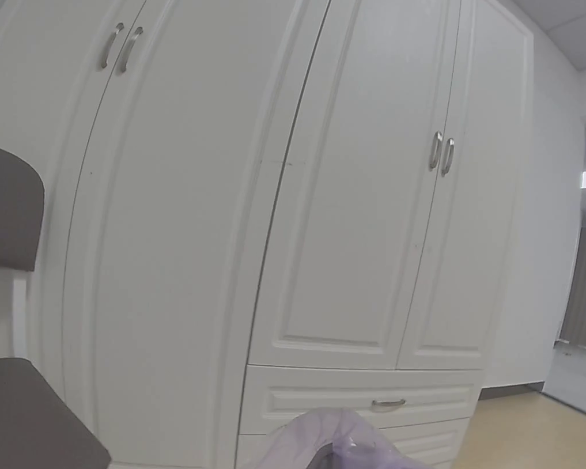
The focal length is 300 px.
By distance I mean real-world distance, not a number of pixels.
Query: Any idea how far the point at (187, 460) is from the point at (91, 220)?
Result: 0.569 meters.
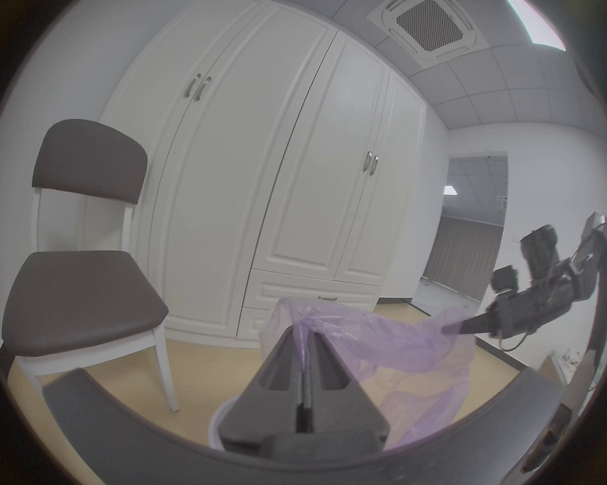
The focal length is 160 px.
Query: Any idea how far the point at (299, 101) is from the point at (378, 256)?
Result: 0.852 meters.
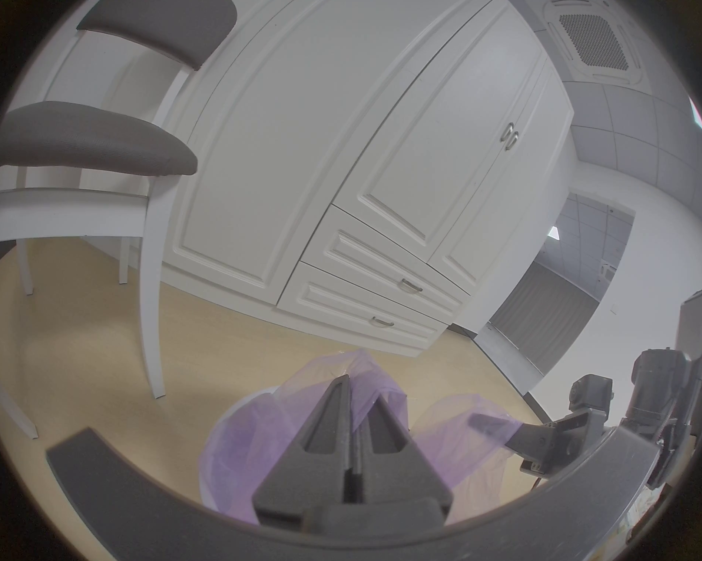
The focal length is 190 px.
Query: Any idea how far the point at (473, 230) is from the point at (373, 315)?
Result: 0.508 meters.
